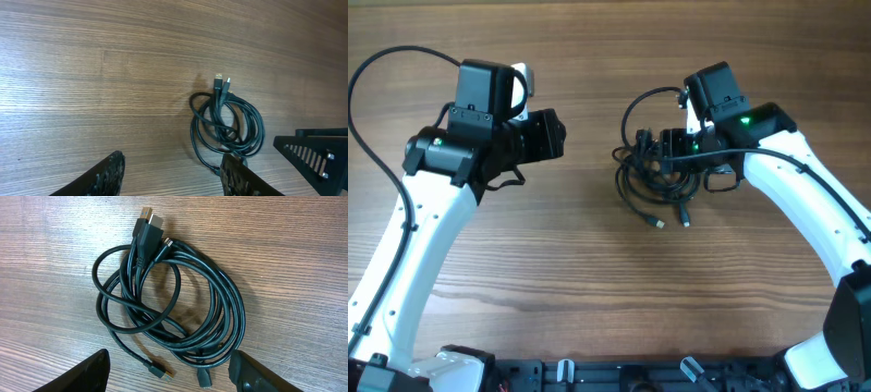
Query: Work out how much the end effector should move sideways and vertically to point at the small gold-tipped plug @ (161, 371). Report lengths in centimetres. No need to be exact.
Result: To point right at the small gold-tipped plug @ (161, 371), I need to shift 1 cm left and 11 cm down.
Query: How far to go forward till I'm level with the small gold-tipped plug @ (161, 371) in centimetres? No need to be exact.
Result: Only counting the approach direction, the small gold-tipped plug @ (161, 371) is forward of the fingertip plane by 9 cm.
